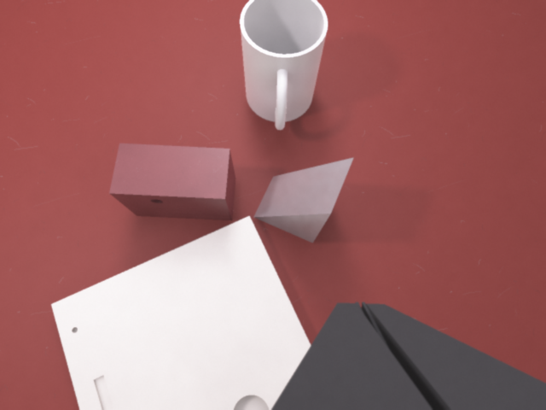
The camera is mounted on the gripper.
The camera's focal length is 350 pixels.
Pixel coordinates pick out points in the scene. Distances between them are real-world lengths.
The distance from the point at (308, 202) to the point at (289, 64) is 12.9cm.
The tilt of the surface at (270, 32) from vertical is 0°.
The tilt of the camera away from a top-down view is 18°.
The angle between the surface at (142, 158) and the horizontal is 0°.
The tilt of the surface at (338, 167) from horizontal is 57°.
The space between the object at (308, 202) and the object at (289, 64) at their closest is 4.6cm.
